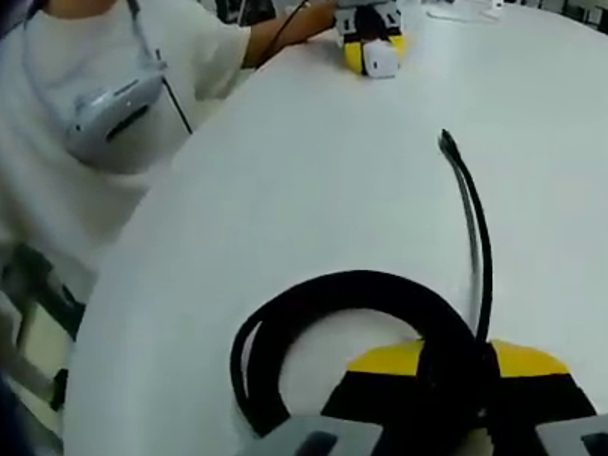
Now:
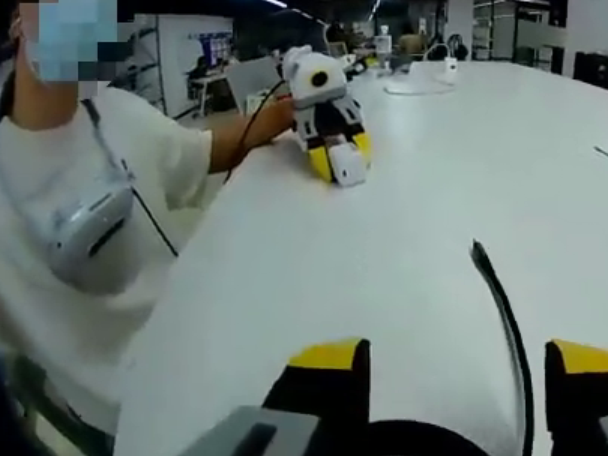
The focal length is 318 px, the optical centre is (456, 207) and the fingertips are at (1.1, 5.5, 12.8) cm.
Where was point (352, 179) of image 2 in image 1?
[382, 72]
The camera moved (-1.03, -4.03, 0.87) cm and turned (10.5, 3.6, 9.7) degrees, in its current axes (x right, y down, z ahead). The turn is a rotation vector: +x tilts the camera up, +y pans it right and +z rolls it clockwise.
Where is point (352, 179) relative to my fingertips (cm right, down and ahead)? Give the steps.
Same point in image 1: (382, 72)
Lens distortion: too large to triangulate
Depth ≈ 34.7 cm
Right of the camera ≈ -11.9 cm
Down from the camera ≈ -3.2 cm
From the fingertips = (right, down, depth) − fingertips = (-11.9, -3.2, 34.7) − (1.1, 5.5, 12.8) = (-13.0, -8.7, 21.9) cm
Would the fingertips close on that exact spot? no
